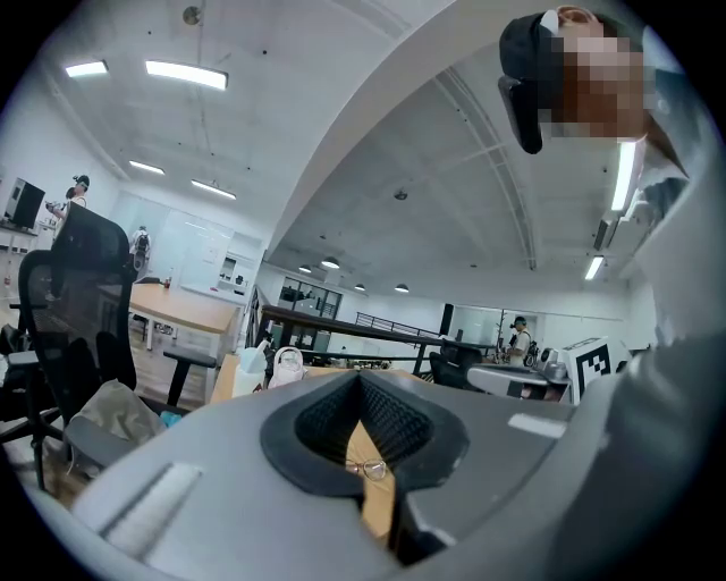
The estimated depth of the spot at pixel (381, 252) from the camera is 5.5 metres.
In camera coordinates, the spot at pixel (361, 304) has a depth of 6.7 metres.
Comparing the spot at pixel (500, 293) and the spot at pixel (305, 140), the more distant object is the spot at pixel (500, 293).
